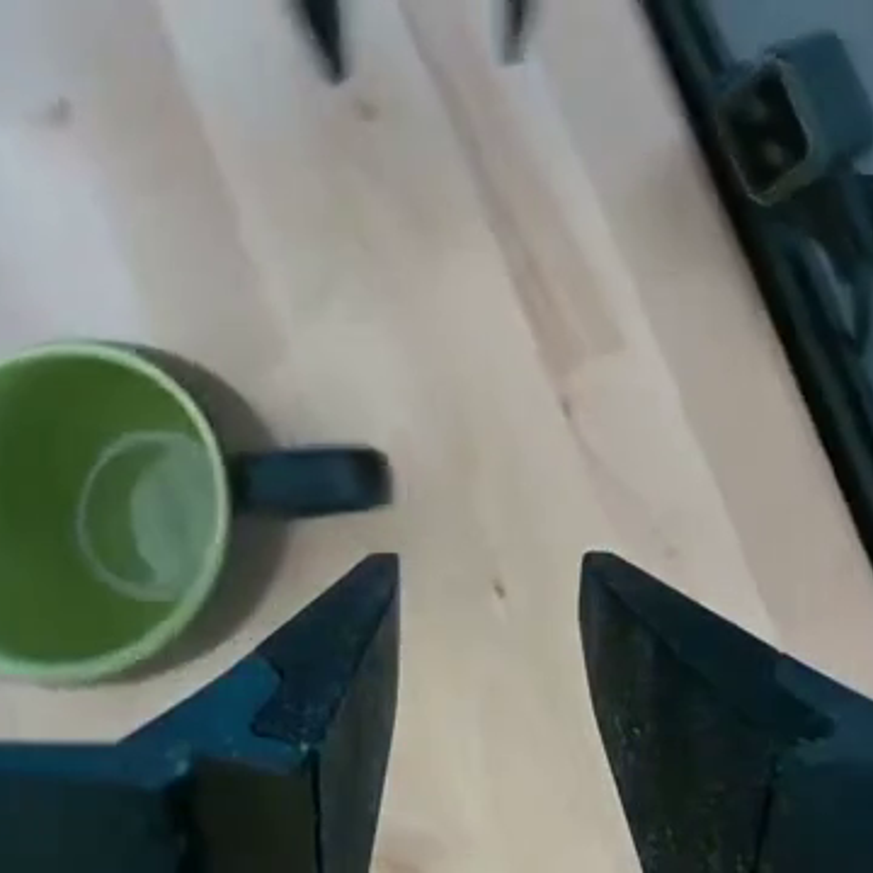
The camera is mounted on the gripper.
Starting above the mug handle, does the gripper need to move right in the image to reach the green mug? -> no
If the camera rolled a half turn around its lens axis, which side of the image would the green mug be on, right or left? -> right
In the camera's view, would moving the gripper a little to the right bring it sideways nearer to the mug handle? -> no
